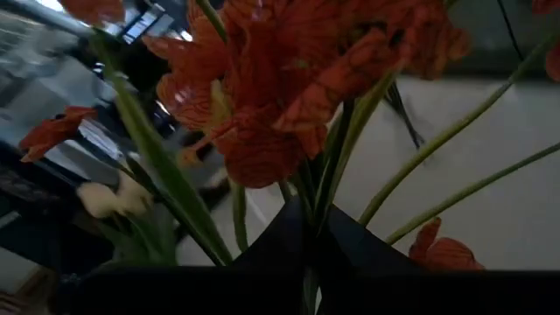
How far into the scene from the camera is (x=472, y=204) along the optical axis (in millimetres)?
346

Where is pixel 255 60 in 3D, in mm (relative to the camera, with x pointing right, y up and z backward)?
(-8, 29, -84)

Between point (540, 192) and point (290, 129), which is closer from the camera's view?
point (290, 129)

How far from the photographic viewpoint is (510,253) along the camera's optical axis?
11.42 inches

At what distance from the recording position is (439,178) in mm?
398

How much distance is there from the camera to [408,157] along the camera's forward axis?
46.0cm

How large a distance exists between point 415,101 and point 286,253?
0.55m

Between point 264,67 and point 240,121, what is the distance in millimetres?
18

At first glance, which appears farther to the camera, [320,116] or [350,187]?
[350,187]

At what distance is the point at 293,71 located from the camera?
0.08 m

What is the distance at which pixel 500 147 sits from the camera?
369 mm

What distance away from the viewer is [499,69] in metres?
0.45

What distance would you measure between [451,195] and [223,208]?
541 millimetres

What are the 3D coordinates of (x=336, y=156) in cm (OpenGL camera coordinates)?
(1.8, 0.1, -9.4)

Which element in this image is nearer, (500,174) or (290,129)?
(290,129)

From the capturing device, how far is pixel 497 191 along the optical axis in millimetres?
337

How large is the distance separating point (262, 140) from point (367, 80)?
0.115 feet

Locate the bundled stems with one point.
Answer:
(317, 206)

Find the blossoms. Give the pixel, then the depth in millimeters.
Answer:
(289,96), 85 millimeters
